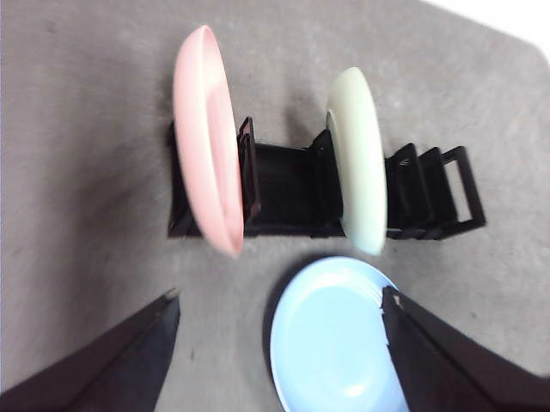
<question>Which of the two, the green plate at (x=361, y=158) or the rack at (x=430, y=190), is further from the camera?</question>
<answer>The rack.</answer>
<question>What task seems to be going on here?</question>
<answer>Putting dishes in a rack</answer>
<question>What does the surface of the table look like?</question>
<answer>It is a dull grey-brown with faint mottling and soft streaks of reflected light.</answer>
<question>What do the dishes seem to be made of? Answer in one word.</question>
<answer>Plastic</answer>
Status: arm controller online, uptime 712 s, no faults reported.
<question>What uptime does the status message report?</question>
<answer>712 s</answer>
